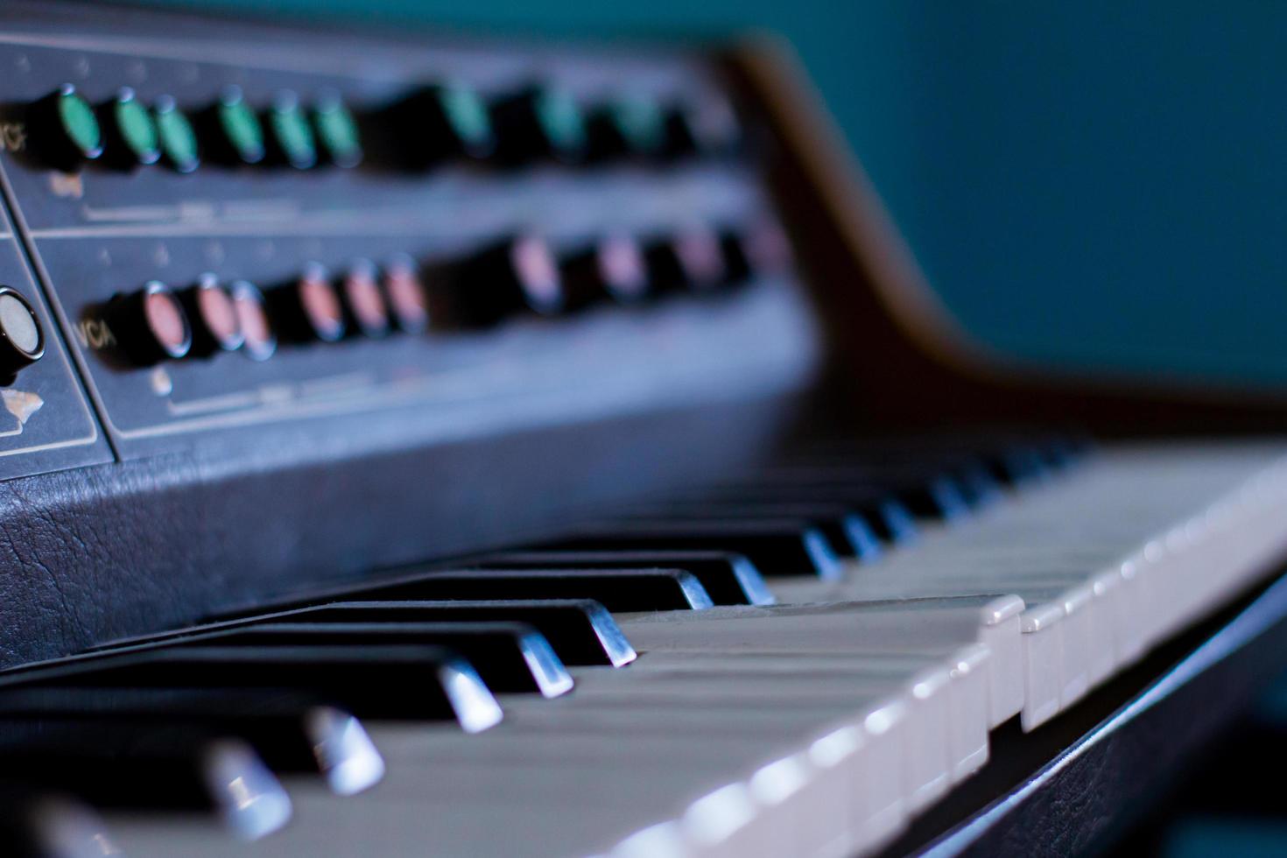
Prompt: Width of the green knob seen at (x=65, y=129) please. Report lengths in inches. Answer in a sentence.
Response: Side to side, the width of the green knob seen at (x=65, y=129) is about 0.5 in.

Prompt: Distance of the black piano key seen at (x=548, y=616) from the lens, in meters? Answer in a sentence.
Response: The black piano key seen at (x=548, y=616) is at a depth of 0.317 m.

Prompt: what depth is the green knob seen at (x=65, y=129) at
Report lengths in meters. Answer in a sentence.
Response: The distance between the lens and the green knob seen at (x=65, y=129) is 0.368 m.

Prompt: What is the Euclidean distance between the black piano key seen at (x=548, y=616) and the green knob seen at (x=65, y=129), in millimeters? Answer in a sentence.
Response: A string stretched from the black piano key seen at (x=548, y=616) to the green knob seen at (x=65, y=129) would measure 123 mm.

